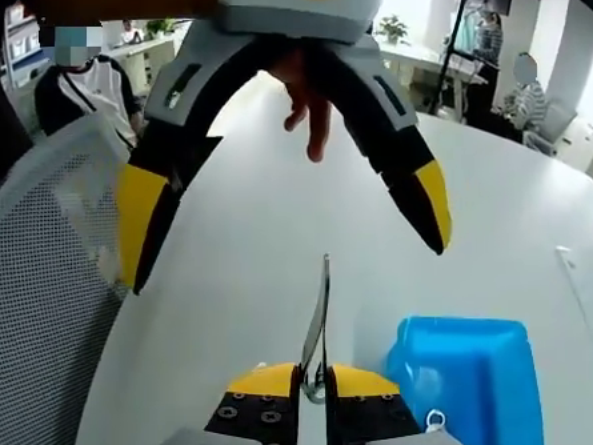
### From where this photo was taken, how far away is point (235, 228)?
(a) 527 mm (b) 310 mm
b

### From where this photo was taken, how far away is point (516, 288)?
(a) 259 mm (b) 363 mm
a

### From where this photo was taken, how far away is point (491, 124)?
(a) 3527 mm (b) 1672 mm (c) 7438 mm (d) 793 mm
b

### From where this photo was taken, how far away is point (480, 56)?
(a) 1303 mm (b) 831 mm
a

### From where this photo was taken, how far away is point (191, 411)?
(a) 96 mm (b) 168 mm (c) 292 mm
b

